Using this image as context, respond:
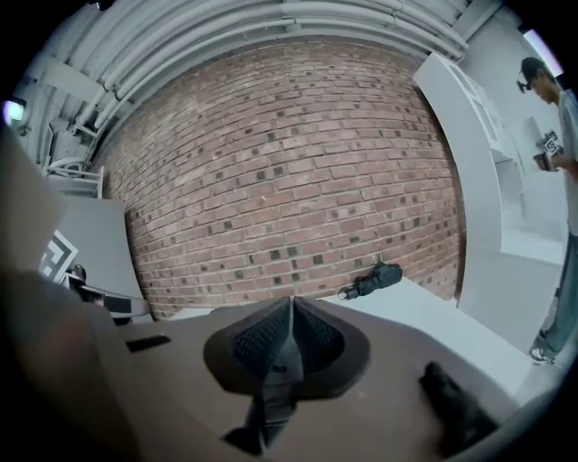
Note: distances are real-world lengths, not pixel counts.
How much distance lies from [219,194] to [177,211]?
27.4 centimetres

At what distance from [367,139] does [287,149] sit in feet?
1.256

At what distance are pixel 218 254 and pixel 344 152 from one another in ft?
2.450

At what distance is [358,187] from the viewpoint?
0.545m

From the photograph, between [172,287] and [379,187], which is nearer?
[379,187]

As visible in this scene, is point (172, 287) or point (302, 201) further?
point (172, 287)

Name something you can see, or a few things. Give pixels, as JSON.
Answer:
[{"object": "person", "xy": [571, 124]}, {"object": "dark strap", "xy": [274, 387]}]

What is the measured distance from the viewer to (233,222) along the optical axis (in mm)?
581

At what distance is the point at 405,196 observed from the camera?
1.753 feet

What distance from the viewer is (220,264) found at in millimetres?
599

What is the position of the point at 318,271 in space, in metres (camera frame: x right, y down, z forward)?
(0.119, 0.176, 0.578)

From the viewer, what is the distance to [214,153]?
0.563 metres

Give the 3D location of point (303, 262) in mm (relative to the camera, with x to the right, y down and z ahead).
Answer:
(55, 134, 578)

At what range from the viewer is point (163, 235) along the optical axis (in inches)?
23.95

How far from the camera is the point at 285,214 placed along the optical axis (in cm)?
56.8

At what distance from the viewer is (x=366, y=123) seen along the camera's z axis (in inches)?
20.42

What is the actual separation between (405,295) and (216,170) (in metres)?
0.967

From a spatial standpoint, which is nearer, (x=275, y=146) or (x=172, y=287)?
(x=275, y=146)
